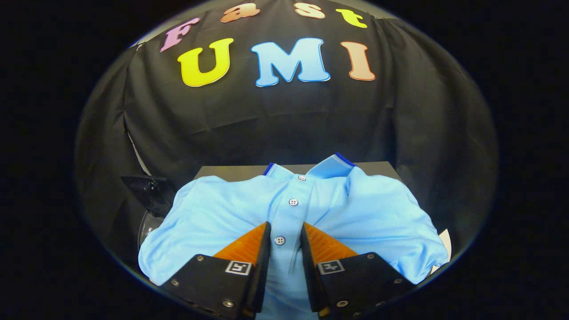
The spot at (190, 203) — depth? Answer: 16.1 cm.
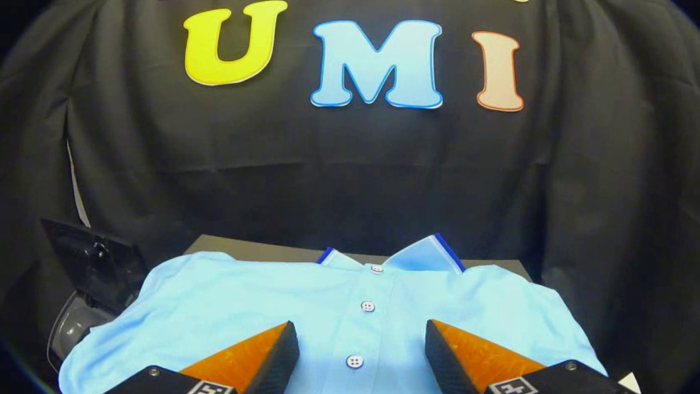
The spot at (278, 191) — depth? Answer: 80.2 cm.
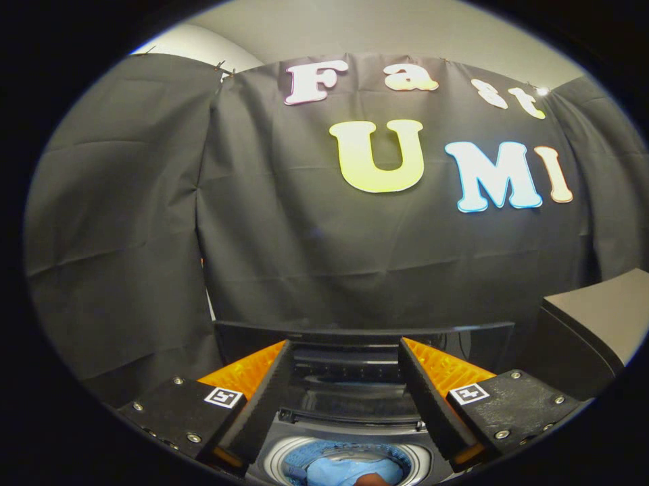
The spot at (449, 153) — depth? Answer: 63.4 cm.
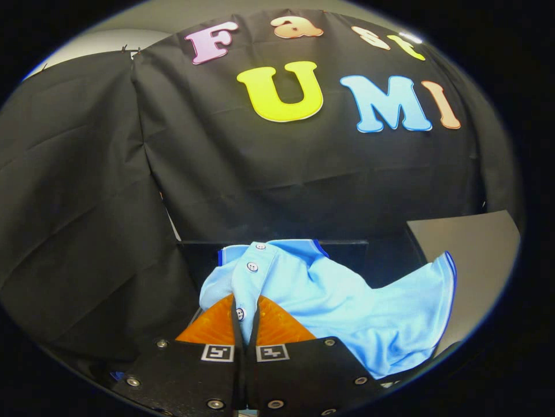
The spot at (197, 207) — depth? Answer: 77.1 cm.
